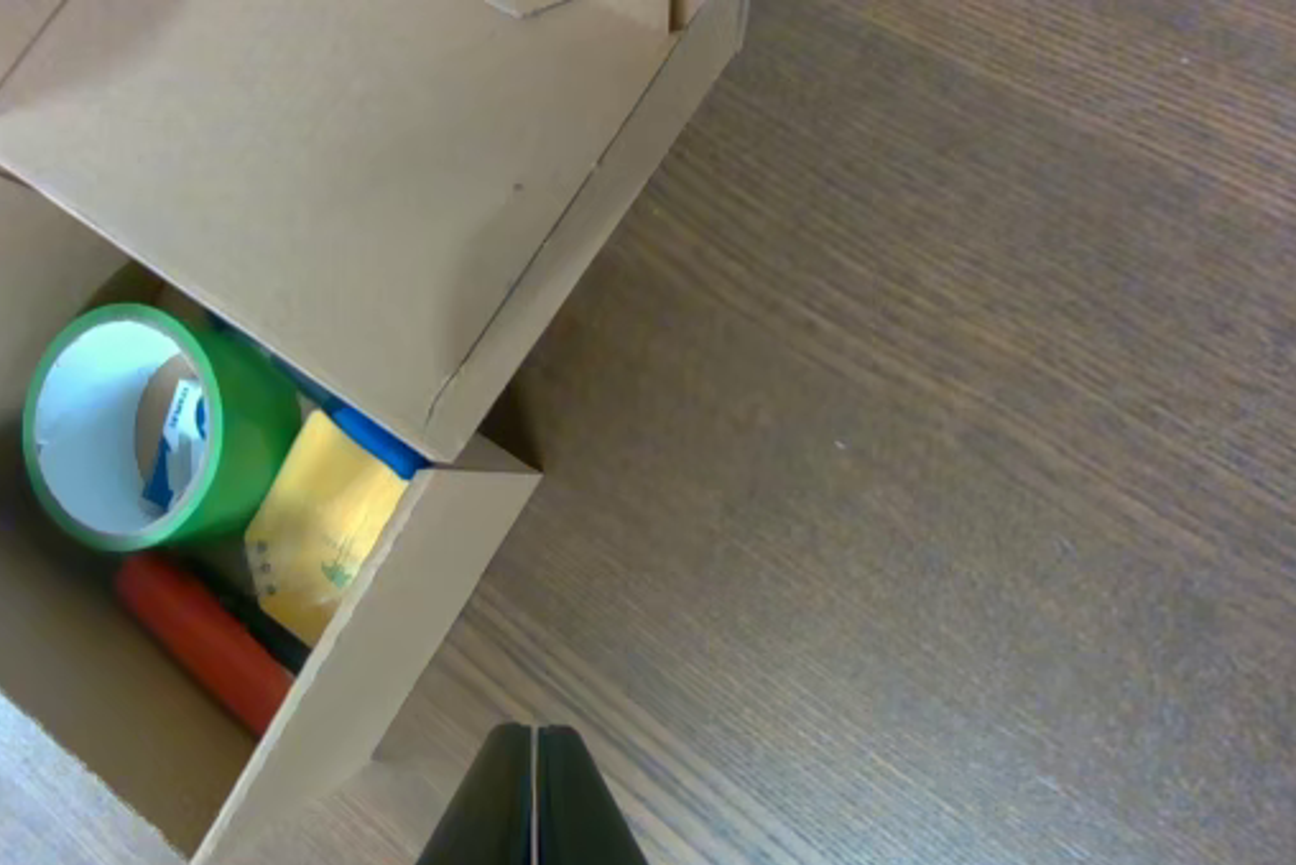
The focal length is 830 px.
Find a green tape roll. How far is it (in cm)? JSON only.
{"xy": [123, 340], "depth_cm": 31.6}
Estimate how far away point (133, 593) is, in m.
0.32
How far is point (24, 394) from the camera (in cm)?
32.3
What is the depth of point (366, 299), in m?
0.22
